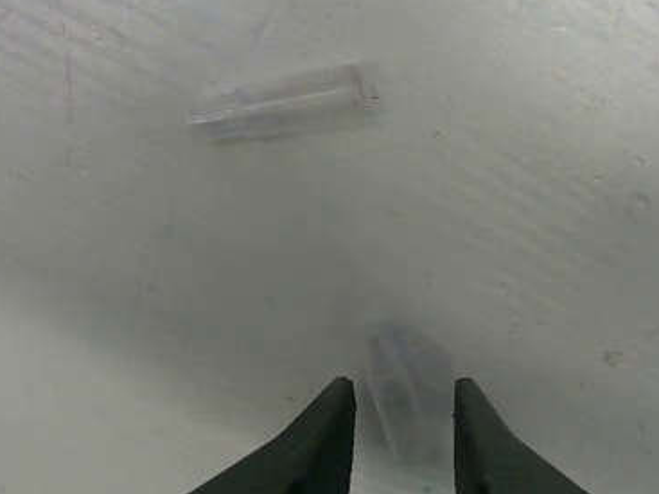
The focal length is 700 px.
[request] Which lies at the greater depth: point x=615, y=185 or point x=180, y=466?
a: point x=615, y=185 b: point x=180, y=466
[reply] b
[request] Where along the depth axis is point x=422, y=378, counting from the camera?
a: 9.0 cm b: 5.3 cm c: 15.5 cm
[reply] c
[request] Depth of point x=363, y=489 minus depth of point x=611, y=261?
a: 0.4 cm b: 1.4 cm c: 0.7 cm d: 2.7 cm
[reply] d
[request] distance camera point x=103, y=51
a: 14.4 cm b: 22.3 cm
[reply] a
